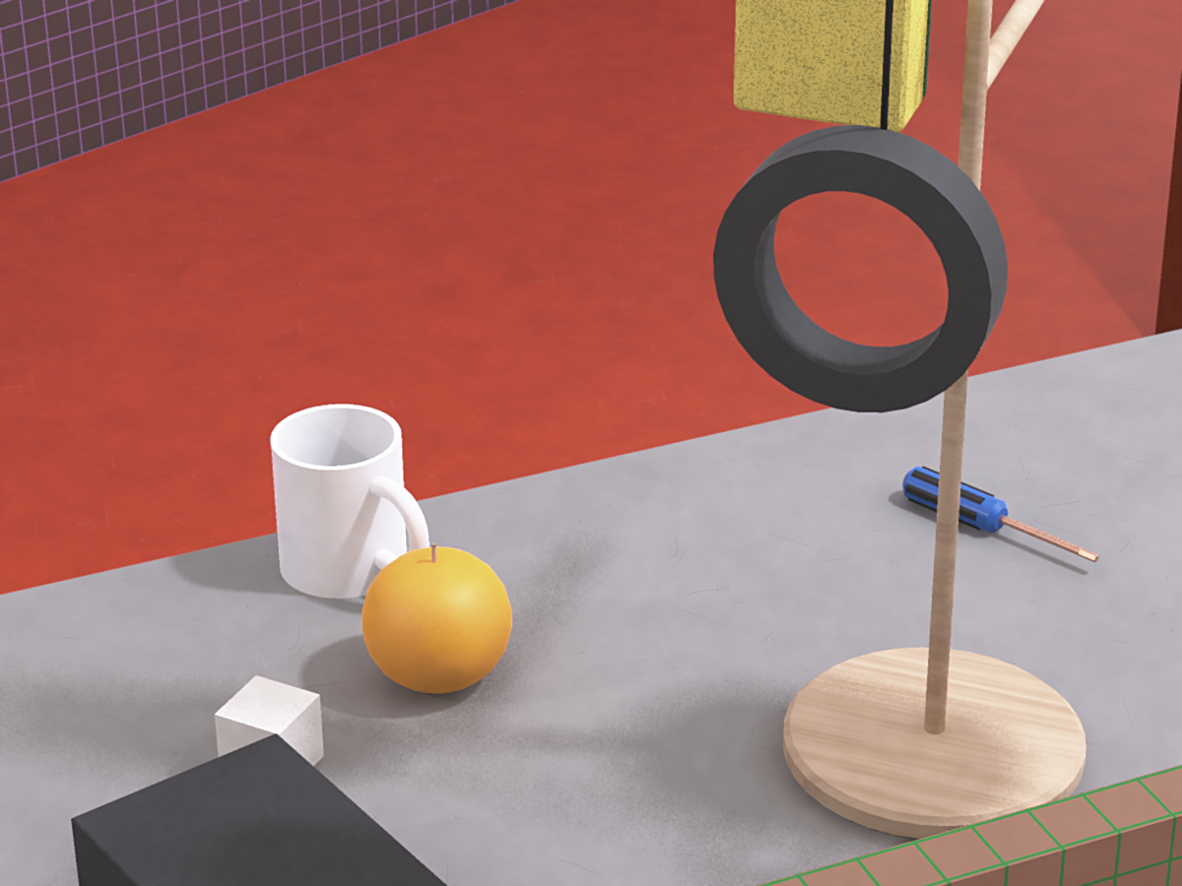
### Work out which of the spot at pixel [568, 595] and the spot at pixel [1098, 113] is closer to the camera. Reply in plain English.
Looking at the spot at pixel [568, 595] and the spot at pixel [1098, 113], the camera sits closer to the spot at pixel [568, 595].

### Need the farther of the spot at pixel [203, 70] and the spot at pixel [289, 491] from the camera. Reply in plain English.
Looking at the spot at pixel [203, 70] and the spot at pixel [289, 491], the one further back is the spot at pixel [203, 70].

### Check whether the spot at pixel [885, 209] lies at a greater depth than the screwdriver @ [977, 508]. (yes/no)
yes

